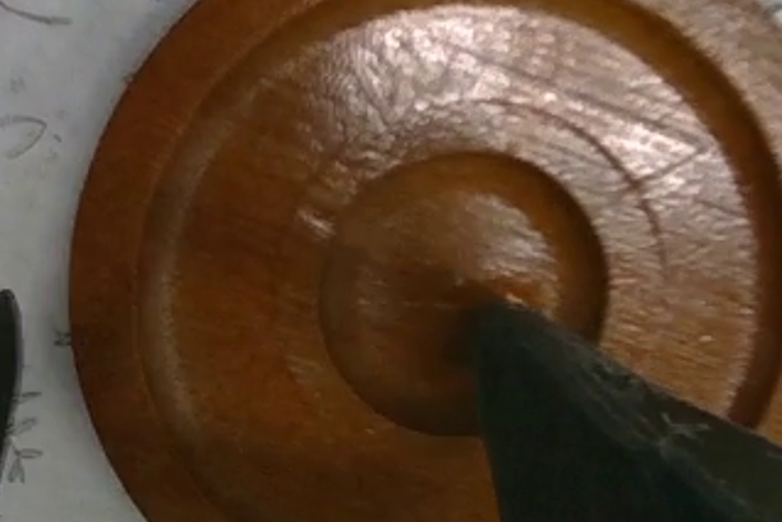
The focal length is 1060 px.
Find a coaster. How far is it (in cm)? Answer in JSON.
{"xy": [476, 106], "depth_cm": 14.7}
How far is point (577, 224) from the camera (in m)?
0.151
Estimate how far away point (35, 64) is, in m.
0.150
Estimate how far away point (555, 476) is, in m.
0.113
